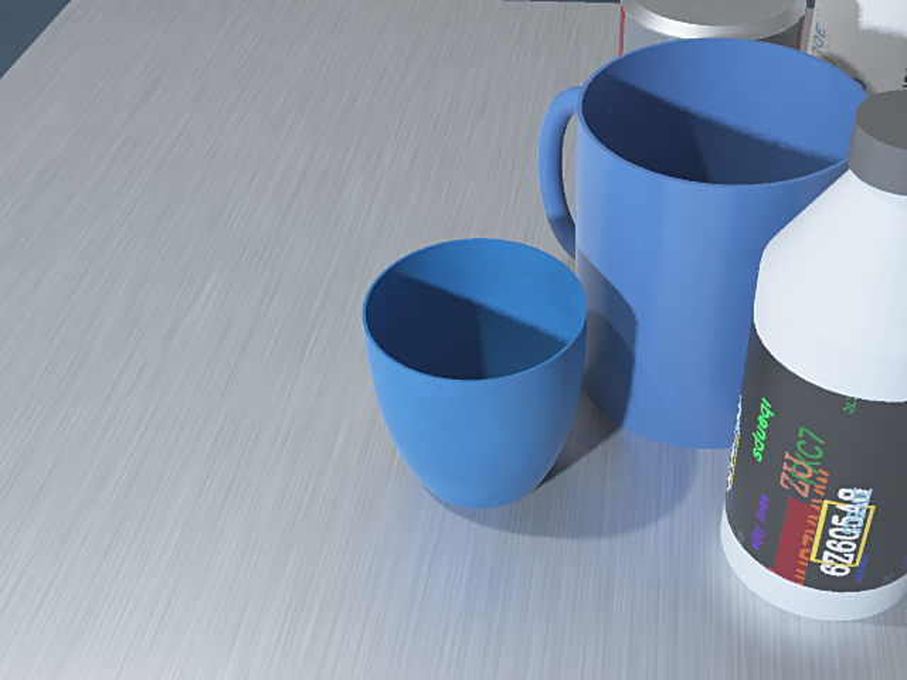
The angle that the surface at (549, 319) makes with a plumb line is 4 degrees.
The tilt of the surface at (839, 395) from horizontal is 89 degrees.
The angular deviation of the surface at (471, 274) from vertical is 1 degree.
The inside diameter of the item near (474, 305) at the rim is 3 in.
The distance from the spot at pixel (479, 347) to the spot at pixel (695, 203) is 4 in.
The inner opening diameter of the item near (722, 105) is 4 in.
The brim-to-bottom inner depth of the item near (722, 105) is 4 in.
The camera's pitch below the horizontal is 41 degrees.
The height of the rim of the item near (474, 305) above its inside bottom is 3 in.
